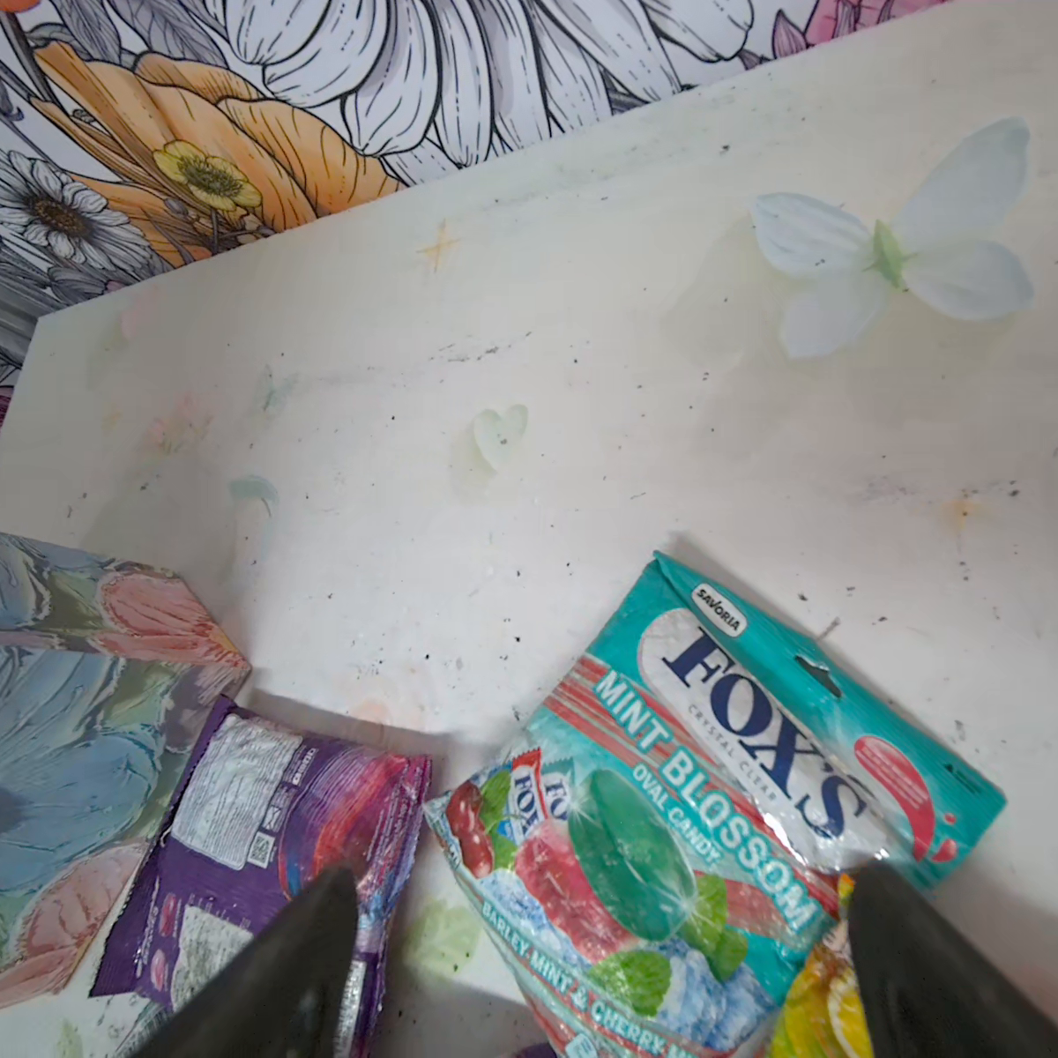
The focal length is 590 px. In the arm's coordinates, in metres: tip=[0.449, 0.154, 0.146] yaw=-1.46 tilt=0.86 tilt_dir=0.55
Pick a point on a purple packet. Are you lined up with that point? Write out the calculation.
Purple packet: at (269, 852)
Where the gripper would land, going straight down: (747, 824)
Gap right in the picture ~ -0.209 m
Gap up in the picture ~ -0.018 m
Picture right, in the arm's axes = (cos(yaw), sin(yaw)) = (cos(-1.46), sin(-1.46)) = (0.111, -0.994)
Picture up, in the arm's axes = (-sin(yaw), cos(yaw)) = (0.994, 0.111)
Move = gap right * picture right + gap up * picture up = -0.209 * (0.111, -0.994) + (-0.018) * (0.994, 0.111) = (-0.041, 0.206) m
New position = tip + move = (0.449, 0.154) + (-0.041, 0.206) = (0.408, 0.360) m
Distance to move = sqrt((-0.041)**2 + 0.206**2) = 0.210 m
Lined up (within 0.02 m)? 0.210 >= 0.02, so no
